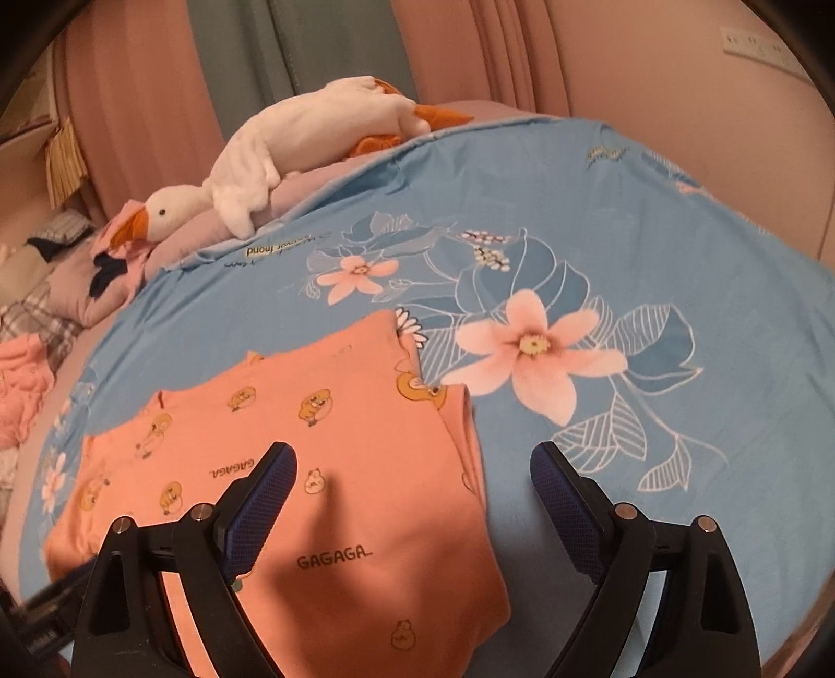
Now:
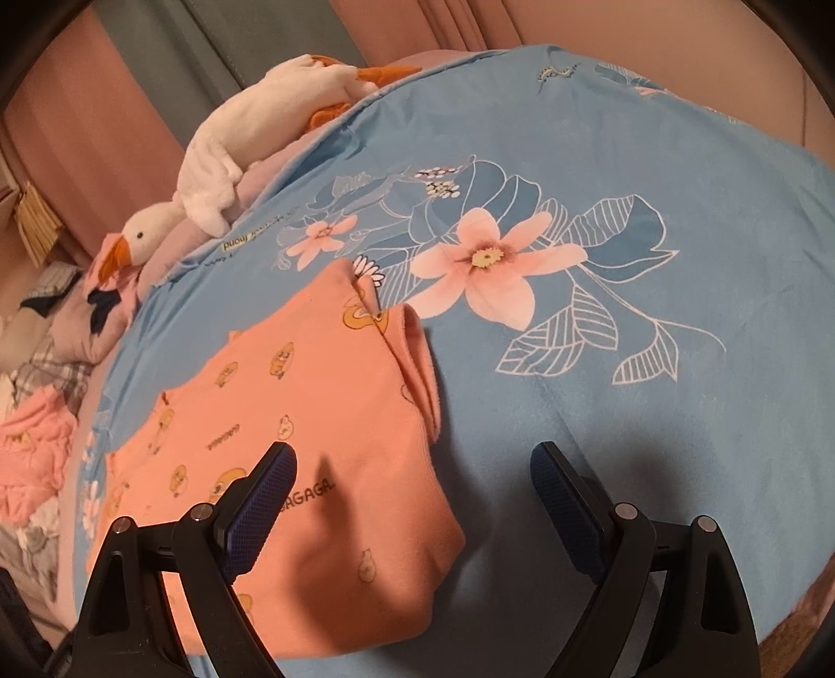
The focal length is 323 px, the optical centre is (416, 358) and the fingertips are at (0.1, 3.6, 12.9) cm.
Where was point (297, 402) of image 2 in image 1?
[330, 459]
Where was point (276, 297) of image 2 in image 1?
[302, 327]
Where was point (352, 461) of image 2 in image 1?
[395, 537]
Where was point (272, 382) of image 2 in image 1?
[301, 427]
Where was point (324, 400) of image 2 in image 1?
[366, 466]
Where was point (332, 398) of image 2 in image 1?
[376, 467]
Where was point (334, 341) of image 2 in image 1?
[382, 406]
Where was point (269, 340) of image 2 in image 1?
[297, 378]
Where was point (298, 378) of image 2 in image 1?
[334, 432]
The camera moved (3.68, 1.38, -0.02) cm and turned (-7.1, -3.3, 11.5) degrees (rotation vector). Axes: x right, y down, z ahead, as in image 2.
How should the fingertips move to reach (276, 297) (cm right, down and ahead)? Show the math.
Same point in image 1: (302, 327)
Lens distortion: too large to triangulate
Depth ≈ 27.3 cm
Right of the camera ≈ -12.9 cm
Down from the camera ≈ -5.6 cm
From the fingertips = (right, down, depth) - fingertips = (-12.9, -5.6, 27.3) - (0.1, 3.6, 12.9) = (-13.0, -9.2, 14.4) cm
Between the fingers? no
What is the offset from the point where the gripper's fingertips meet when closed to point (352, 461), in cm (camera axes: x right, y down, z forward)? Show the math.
Same point in image 1: (395, 537)
Lens distortion: significant, but it mostly cancels in the depth
With the camera's turn undone = (395, 537) rotated by (7.1, 3.3, -11.5) degrees = (444, 487)
Disparity in x = 444 - 352 = 92 px
Pixels from centre = 444 - 416 = 28 px
Depth = (focal length × move right - pixels from centre × move ahead) / disparity = (323 × 3.68 - 28 × (-0.02)) / 92 = (1188.64 - (-0.56)) / 92 = 1189.2 / 92 = 12.9 cm
Right of the camera ≈ -2.7 cm
Down from the camera ≈ 4.3 cm
From the fingertips = (right, down, depth) - fingertips = (-2.7, 4.3, 12.9) - (0.1, 3.6, 12.9) = (-2.8, 0.7, 0.0) cm
Between the fingers? maybe
